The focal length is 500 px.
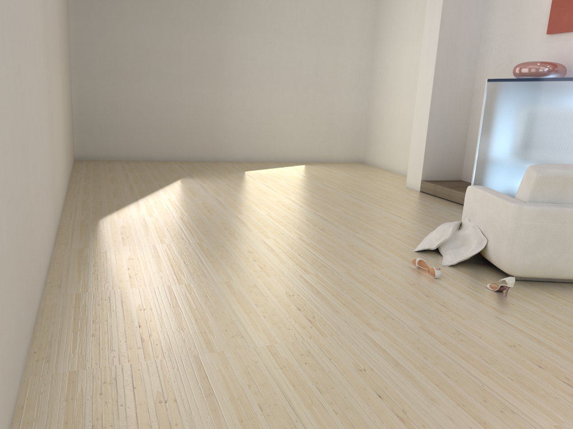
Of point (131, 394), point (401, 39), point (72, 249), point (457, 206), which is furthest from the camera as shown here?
point (401, 39)

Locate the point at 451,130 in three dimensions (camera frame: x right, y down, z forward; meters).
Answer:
(2.36, -1.20, 7.07)

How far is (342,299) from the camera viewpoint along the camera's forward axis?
310 cm

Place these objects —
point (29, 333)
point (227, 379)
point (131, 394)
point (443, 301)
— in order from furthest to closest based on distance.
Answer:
1. point (443, 301)
2. point (29, 333)
3. point (227, 379)
4. point (131, 394)

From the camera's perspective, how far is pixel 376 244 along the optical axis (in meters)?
4.34

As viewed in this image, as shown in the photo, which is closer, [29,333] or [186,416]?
[186,416]

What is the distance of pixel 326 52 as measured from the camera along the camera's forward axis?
9305 mm

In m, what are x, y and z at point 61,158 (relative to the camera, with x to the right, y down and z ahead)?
(-2.25, -0.56, 4.97)

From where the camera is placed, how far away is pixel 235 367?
224 centimetres

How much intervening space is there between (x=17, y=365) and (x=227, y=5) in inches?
305

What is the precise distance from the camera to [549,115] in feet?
16.7

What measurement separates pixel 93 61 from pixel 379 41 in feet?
16.8

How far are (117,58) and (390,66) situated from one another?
15.6ft

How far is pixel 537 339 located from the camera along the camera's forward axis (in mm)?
2703

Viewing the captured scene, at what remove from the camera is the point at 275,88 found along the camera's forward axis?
359 inches

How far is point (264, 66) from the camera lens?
8.95 m

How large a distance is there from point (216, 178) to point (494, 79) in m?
3.88

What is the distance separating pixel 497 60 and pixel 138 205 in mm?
4992

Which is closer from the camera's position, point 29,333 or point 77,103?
point 29,333

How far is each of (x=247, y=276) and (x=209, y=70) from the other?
611 cm

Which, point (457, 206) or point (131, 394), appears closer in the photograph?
point (131, 394)

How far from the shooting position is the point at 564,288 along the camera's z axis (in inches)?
138

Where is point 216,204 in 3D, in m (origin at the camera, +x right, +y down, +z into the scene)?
(-0.78, -0.11, 5.52)
